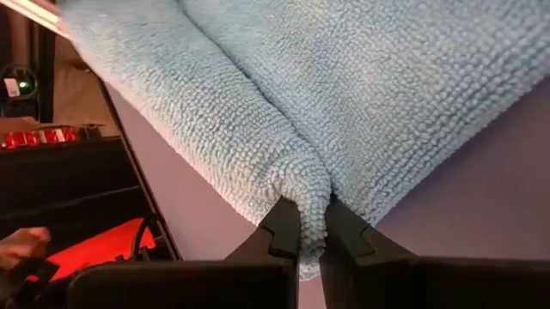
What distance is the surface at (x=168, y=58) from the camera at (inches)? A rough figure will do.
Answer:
5 inches.
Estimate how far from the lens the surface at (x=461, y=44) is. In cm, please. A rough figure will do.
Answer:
7 centimetres.
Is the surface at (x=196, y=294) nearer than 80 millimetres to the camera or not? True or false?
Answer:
True.
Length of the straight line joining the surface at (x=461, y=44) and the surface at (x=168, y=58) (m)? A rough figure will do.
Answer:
0.11 metres.
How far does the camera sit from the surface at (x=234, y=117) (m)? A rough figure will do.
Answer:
0.11 metres.
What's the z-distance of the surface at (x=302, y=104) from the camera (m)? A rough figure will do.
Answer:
0.11 metres.
